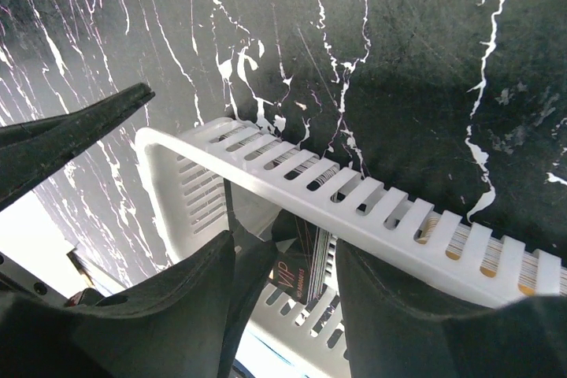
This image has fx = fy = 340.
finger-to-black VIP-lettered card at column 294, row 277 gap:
27 mm
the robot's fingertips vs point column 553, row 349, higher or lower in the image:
higher
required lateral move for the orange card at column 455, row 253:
right
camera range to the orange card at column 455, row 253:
100 mm
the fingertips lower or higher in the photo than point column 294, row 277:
higher
